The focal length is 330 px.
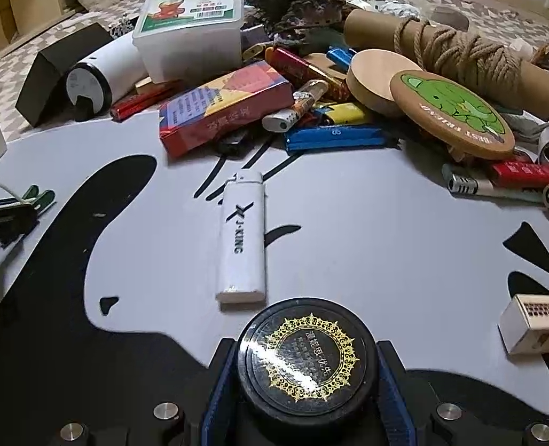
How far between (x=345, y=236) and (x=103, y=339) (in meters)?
0.122

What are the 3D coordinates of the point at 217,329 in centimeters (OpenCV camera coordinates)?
(-2.3, 4.2, 12.6)

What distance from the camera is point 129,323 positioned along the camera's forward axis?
5.09 inches

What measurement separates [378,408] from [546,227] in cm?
16.4

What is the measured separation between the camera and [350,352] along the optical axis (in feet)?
0.323

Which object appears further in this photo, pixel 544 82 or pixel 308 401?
pixel 544 82

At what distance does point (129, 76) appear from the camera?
0.967ft

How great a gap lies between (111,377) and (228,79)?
0.202m

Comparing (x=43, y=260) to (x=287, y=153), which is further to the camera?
(x=287, y=153)

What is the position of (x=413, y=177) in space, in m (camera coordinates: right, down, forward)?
(0.084, -0.030, 0.190)

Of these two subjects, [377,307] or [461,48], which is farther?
[461,48]

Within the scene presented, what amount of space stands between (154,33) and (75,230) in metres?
0.181

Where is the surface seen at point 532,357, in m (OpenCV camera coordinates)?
(0.113, 0.056, 0.102)

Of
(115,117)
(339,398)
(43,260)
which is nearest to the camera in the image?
(339,398)

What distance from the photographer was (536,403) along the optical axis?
0.088 m

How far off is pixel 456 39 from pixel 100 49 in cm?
33.6

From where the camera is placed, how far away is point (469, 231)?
157 millimetres

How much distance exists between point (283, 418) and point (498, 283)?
121 mm

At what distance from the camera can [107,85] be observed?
0.882 feet

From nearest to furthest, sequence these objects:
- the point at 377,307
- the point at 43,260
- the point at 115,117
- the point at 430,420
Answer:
the point at 430,420
the point at 377,307
the point at 43,260
the point at 115,117

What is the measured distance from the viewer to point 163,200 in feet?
0.603

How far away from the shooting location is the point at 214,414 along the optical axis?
75 millimetres

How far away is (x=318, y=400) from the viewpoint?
0.290 ft
